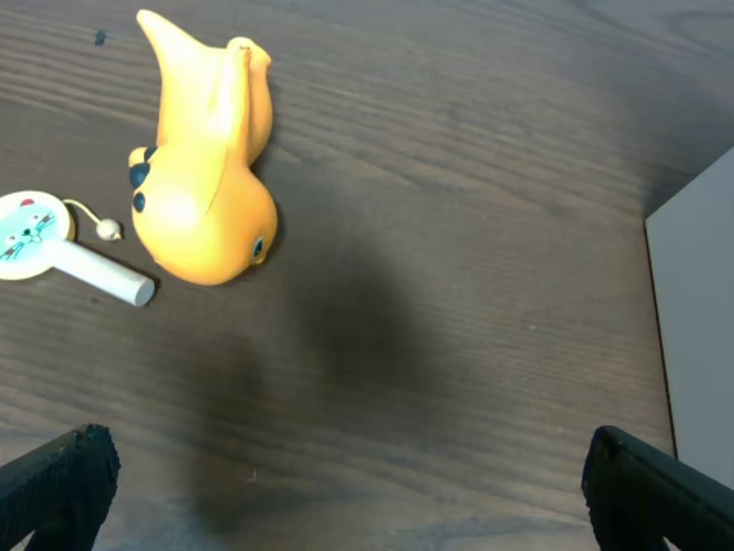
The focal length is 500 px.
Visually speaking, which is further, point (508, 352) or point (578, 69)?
point (578, 69)

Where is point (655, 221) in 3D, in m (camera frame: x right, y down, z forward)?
(0.181, -0.034, 0.320)

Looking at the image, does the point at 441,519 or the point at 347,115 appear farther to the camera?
the point at 347,115

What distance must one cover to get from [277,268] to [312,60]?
169mm

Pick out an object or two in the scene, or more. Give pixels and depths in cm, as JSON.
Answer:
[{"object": "small rattle", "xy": [26, 236], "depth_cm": 24.5}, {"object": "yellow duck toy", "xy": [205, 170], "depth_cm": 21.6}]

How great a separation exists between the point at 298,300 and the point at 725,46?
0.45m

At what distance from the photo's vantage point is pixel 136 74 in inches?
12.46

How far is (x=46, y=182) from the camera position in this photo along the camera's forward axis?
0.27 m

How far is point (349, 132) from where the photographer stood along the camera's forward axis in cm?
32.6

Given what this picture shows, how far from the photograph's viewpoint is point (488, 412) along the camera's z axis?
258 millimetres

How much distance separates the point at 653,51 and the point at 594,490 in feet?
1.48

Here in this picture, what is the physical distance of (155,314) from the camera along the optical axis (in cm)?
24.7

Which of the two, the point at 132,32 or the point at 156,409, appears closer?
the point at 156,409

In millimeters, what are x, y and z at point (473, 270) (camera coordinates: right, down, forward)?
(62, -3, 295)

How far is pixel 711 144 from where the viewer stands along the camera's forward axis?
385 millimetres

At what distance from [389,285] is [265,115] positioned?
0.387 ft

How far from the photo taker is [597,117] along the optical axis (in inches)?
14.82

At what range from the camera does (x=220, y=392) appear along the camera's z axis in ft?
0.78
